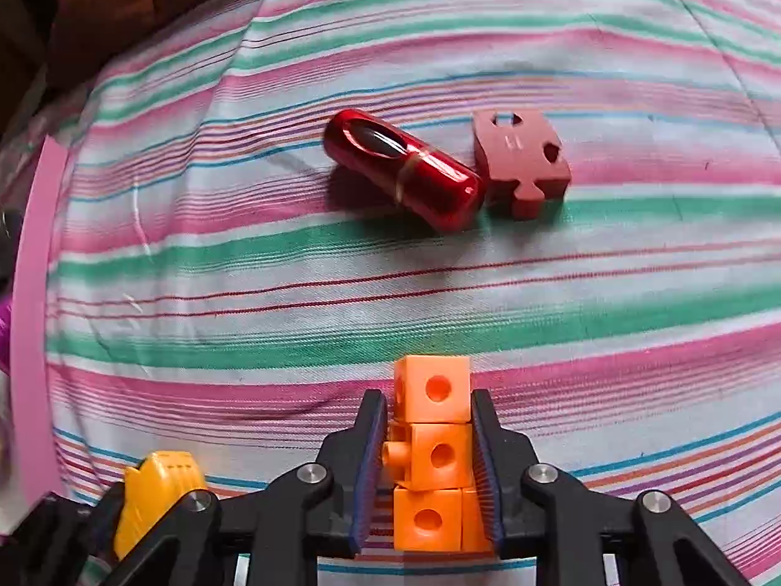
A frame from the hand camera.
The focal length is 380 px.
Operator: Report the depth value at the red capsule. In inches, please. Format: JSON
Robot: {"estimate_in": 5.1}
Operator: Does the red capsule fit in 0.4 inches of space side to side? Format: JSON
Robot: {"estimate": false}
